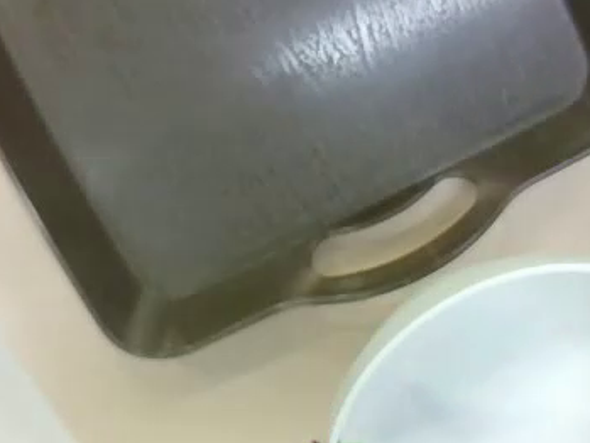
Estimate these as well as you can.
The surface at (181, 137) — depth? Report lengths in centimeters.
roughly 27.3 centimeters
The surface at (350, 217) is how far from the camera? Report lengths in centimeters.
roughly 28.9 centimeters
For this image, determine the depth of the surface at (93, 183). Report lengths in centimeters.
roughly 27.7 centimeters
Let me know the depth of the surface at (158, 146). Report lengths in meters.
roughly 0.274 meters
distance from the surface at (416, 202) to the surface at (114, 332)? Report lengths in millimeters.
roughly 157 millimeters
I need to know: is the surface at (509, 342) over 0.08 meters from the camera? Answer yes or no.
yes
